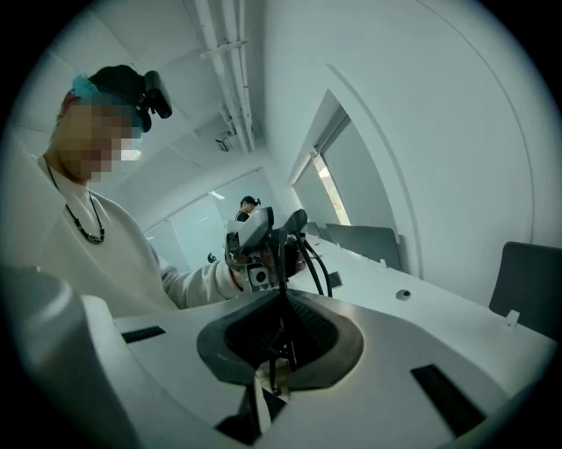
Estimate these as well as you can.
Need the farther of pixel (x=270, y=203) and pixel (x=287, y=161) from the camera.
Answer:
pixel (x=270, y=203)
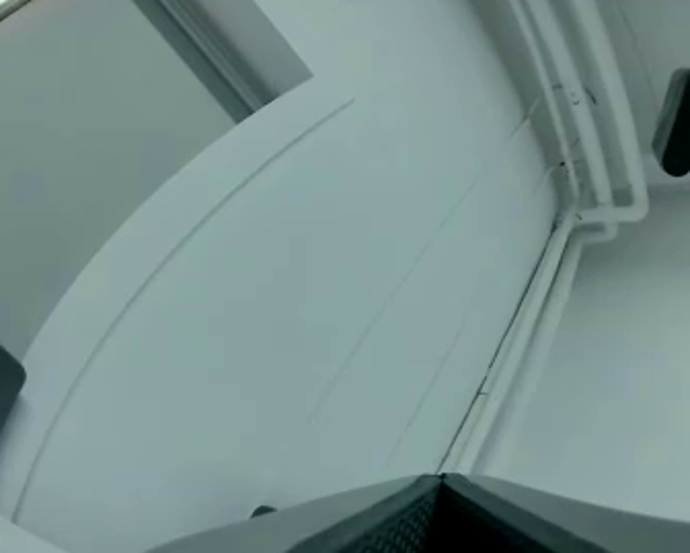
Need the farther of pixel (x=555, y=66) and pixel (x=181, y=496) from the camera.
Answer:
pixel (x=555, y=66)
